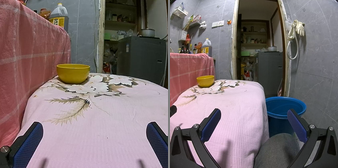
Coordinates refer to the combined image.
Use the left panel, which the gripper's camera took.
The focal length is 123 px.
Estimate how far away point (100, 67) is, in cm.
93.8
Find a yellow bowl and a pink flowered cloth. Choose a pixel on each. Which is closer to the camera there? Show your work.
Yellow bowl: pixel (73, 73), depth ≈ 44.2 cm
Pink flowered cloth: pixel (103, 123), depth ≈ 20.8 cm
Depths: 20.8 < 44.2
Closer to the camera: pink flowered cloth
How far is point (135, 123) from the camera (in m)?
0.207
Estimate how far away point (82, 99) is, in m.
0.299
